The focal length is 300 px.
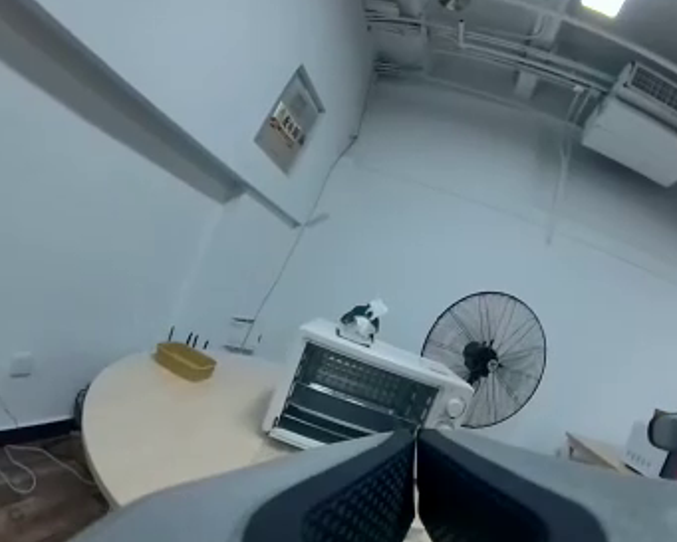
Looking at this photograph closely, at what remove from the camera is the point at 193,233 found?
165.4cm

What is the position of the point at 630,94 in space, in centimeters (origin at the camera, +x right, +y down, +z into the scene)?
(174.5, -118.5, 116.7)

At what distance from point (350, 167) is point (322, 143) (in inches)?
12.61

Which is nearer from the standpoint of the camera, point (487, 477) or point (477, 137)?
point (487, 477)

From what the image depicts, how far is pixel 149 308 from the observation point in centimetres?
152.4

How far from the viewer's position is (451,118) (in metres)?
2.246

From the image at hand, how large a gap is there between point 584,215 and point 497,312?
4.192 ft

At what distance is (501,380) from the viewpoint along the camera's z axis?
1.438 metres

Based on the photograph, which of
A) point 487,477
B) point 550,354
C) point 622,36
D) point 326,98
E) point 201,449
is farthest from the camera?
point 326,98

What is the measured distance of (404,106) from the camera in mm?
2388

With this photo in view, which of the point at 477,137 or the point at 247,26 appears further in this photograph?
the point at 477,137

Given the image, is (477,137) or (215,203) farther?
(477,137)

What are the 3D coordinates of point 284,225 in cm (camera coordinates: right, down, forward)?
(-39.5, -33.3, 224.2)

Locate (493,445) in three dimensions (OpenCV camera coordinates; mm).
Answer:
(47, 57, 78)

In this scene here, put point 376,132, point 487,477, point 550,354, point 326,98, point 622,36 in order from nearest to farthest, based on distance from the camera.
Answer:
point 487,477, point 622,36, point 550,354, point 326,98, point 376,132

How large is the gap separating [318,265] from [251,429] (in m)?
1.678

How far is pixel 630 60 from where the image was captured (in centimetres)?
118.0

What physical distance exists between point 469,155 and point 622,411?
2.356 metres

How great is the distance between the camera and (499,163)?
2.066 meters

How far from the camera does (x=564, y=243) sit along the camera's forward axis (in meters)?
1.812

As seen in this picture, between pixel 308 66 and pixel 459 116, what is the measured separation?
1.308 metres

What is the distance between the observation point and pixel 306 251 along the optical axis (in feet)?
7.625

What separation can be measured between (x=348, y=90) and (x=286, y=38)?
84.2cm
